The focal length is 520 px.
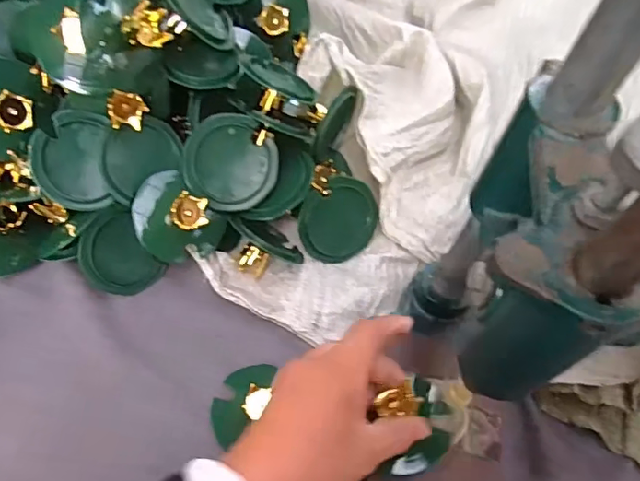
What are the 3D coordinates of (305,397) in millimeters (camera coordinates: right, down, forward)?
(-9, 89, 289)

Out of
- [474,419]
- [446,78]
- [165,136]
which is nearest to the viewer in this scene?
[474,419]

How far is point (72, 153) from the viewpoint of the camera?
40.4cm

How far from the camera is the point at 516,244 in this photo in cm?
21.8

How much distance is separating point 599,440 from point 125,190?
0.42 meters

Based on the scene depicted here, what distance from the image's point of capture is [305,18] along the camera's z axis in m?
0.59

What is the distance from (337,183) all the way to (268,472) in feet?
0.88

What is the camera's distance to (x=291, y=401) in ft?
0.95

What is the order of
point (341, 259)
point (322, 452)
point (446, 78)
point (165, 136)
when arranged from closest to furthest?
point (322, 452) → point (165, 136) → point (341, 259) → point (446, 78)

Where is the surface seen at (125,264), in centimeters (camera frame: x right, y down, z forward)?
(-16.3, 2.1, 42.0)

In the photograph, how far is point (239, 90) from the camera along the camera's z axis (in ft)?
1.67

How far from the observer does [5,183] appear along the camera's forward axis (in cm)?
43.1

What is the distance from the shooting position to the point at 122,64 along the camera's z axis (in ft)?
1.39

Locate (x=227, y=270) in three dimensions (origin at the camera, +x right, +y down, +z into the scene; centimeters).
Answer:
(-8.4, 2.7, 45.7)

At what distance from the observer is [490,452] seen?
14.88 inches

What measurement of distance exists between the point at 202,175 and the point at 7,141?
168 mm

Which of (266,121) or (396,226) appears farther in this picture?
(396,226)

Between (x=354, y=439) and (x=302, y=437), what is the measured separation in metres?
0.03

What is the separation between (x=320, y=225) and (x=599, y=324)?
0.28 metres

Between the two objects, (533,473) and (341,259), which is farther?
(341,259)

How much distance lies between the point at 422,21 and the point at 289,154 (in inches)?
10.93

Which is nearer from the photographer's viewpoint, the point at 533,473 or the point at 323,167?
the point at 533,473

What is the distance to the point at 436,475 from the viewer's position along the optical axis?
363mm
